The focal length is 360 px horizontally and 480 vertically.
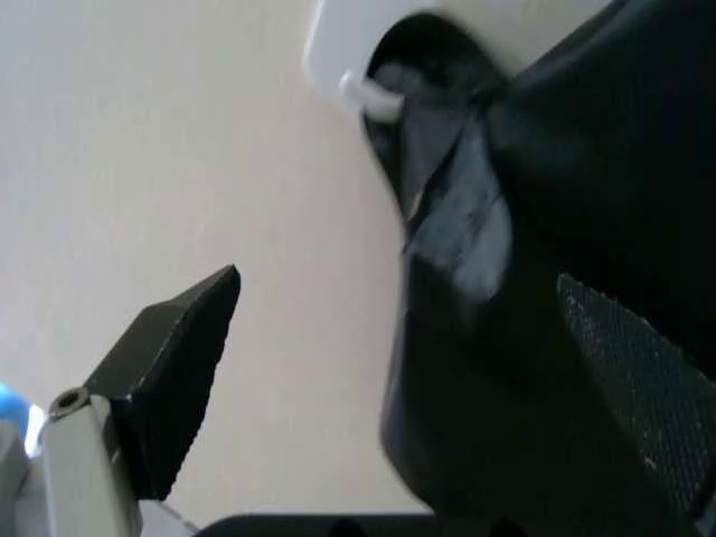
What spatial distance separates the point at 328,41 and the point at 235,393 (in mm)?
238

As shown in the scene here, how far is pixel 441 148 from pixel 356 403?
0.584 feet

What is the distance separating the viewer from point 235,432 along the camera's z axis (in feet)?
1.145

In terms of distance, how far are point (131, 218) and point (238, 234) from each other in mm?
90

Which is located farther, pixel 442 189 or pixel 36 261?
pixel 36 261

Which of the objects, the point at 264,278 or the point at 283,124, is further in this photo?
the point at 264,278

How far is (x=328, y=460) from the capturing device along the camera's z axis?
322 mm

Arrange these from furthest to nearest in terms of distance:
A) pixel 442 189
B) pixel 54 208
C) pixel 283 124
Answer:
pixel 54 208, pixel 283 124, pixel 442 189

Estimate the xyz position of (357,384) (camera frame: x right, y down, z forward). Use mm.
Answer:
(3, 62, 265)

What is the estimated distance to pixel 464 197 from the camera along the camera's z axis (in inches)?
5.33

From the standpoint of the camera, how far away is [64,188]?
26.6cm

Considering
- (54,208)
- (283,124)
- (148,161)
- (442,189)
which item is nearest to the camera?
(442,189)

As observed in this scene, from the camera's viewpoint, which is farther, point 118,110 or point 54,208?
point 54,208

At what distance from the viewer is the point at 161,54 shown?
0.640 feet

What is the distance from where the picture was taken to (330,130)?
0.186 m

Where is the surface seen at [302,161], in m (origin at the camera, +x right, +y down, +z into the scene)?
(-0.028, -0.044, 0.198)

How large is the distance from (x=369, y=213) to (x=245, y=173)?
0.247 feet

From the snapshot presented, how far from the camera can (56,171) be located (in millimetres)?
261

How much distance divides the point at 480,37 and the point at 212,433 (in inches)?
13.73

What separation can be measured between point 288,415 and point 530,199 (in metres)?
0.243

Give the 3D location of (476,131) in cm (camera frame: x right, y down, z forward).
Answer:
(4.5, -3.8, 13.3)

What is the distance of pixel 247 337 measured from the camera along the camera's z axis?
0.915 feet

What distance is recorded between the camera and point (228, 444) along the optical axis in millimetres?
363
